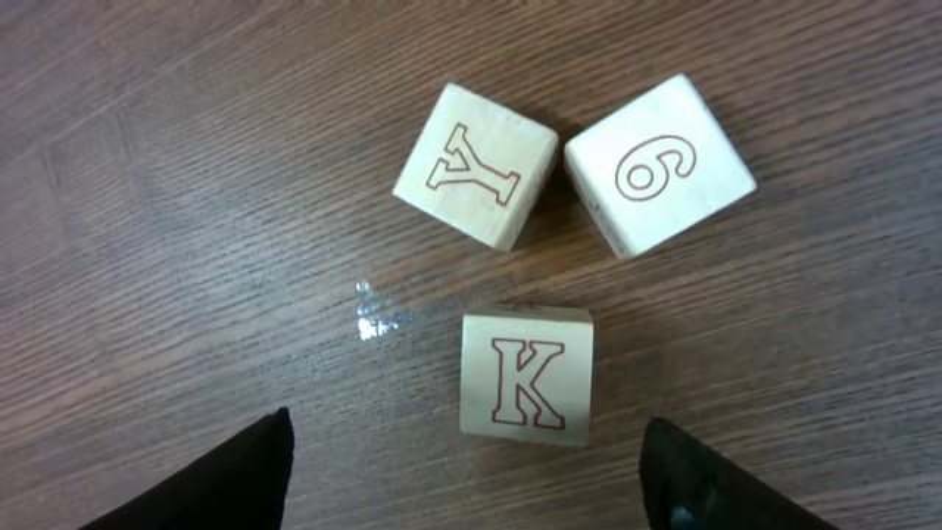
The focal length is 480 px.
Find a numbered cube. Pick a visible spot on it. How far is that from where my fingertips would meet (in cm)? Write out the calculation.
Where the fingertips would meet: pixel (465, 439), depth ~ 9.5 cm
Numbered cube: pixel (658, 171), depth ~ 10.3 cm
Forward = object depth - fingertip depth = 10.3 - 9.5 = 0.8 cm
Right of the fingertips ~ 4.2 cm
Down from the fingertips ~ -5.5 cm
Straight-line distance = sqrt(forward**2 + right**2 + down**2) = sqrt(0.8**2 + 4.2**2 + (-5.5)**2) = 7.0 cm
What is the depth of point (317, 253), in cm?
15.2
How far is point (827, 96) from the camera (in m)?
0.12
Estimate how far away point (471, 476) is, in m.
0.14
